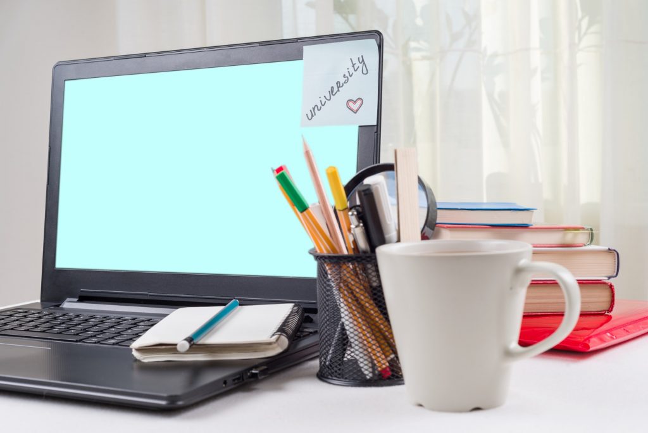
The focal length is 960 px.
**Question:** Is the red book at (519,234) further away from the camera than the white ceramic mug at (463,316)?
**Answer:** Yes

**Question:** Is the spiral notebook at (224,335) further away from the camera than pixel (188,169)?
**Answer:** No

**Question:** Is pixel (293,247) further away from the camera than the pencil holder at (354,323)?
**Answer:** Yes

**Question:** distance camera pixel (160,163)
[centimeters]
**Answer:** The camera is 92 centimeters from pixel (160,163).

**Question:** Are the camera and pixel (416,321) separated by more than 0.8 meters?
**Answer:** No

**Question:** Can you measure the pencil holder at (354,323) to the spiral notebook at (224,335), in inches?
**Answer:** Roughly 4 inches in a straight line.

